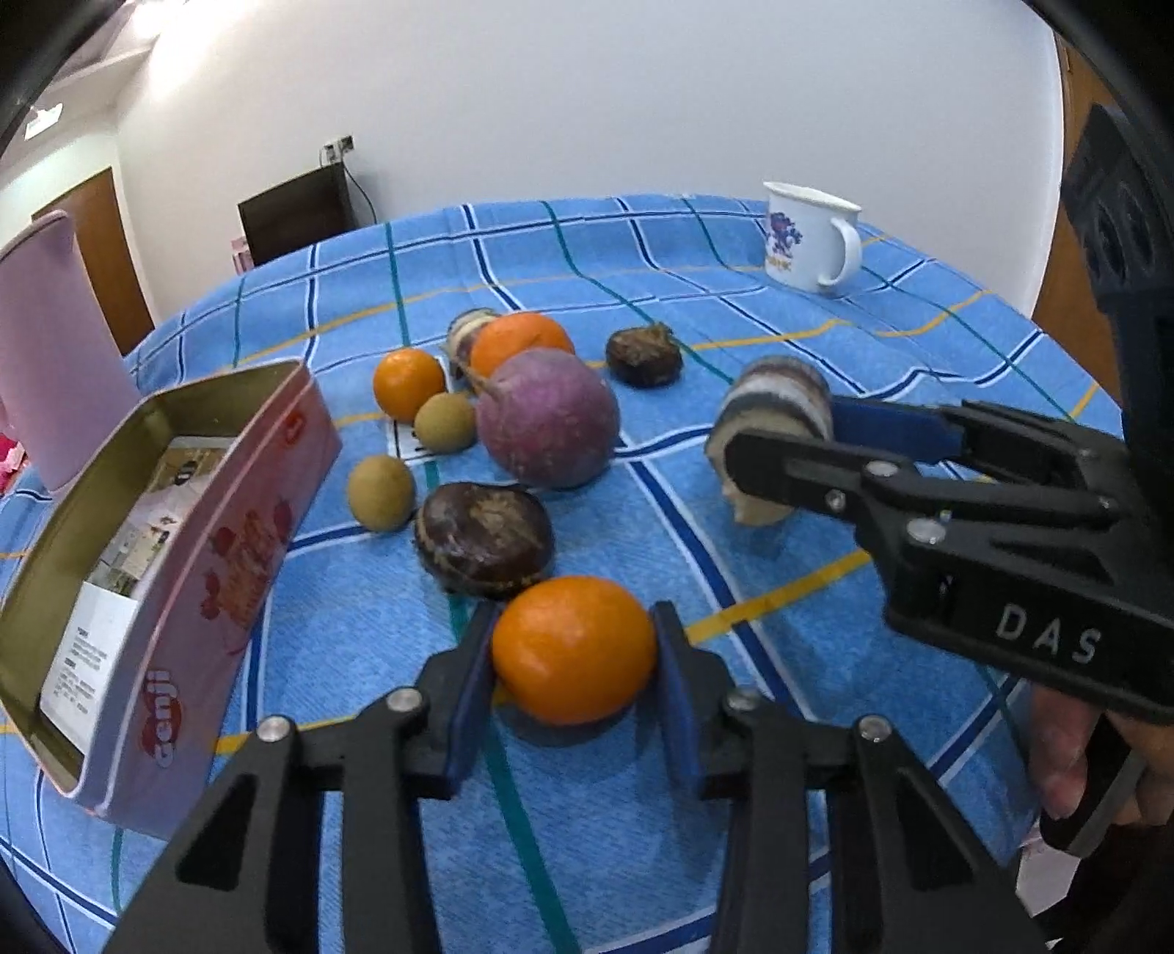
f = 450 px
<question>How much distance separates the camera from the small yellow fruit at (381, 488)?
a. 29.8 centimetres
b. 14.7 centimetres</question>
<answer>b</answer>
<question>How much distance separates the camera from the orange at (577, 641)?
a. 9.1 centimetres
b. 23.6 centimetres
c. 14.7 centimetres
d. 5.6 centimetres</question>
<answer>a</answer>
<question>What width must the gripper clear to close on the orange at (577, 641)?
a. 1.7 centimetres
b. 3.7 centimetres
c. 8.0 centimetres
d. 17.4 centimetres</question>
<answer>b</answer>
